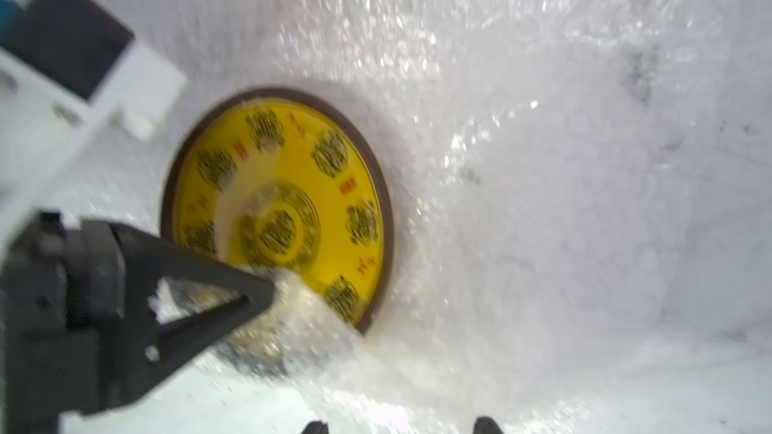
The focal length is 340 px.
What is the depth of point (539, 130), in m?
0.165
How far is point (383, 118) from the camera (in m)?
0.189
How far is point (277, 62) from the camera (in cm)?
20.9
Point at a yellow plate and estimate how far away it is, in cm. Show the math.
Pixel: (277, 195)
Endpoints: (261, 266), (335, 110)
Apparent span = √((335 - 261)² + (266 - 110)²) = 173 px
Real span ≈ 9.9 cm
Distance = focal length × real span / apparent span = 340 × 9.9 / 173 = 19.5 cm
